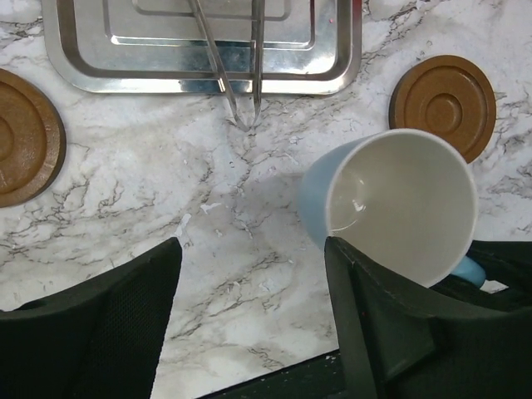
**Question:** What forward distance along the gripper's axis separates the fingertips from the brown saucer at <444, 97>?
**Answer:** About 0.197 metres.

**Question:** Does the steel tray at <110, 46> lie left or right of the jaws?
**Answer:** The answer is left.

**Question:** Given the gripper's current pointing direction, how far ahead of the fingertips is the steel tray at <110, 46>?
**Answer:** Still 0.188 metres.

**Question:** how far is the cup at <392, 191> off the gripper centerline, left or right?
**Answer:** It comes to 0.090 metres to the right.

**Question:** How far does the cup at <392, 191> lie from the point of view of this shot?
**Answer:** I'd estimate 0.217 metres.

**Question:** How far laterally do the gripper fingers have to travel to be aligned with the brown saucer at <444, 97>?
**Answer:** Approximately 0.179 metres to the right.

